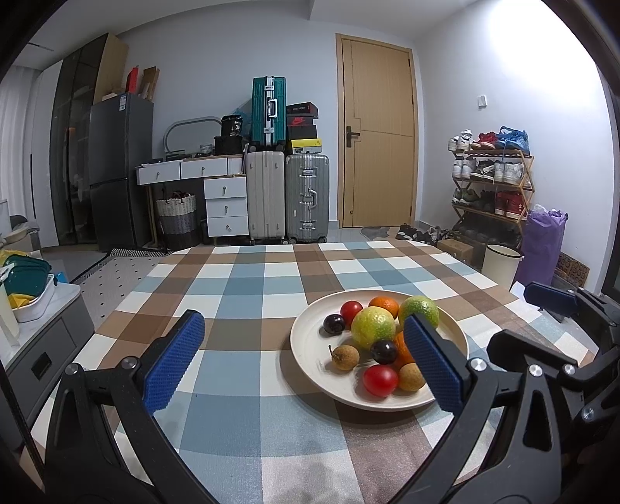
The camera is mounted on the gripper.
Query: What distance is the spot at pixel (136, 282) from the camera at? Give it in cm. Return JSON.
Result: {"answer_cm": 134.3}
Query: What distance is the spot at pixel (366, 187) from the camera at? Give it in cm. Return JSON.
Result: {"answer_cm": 269.5}
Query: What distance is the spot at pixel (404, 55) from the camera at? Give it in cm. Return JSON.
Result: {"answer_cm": 221.5}
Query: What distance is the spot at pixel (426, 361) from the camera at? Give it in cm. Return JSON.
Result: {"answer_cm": 7.5}
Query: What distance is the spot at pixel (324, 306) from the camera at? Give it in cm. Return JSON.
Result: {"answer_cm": 29.5}
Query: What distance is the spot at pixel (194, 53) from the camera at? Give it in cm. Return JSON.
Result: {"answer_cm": 188.3}
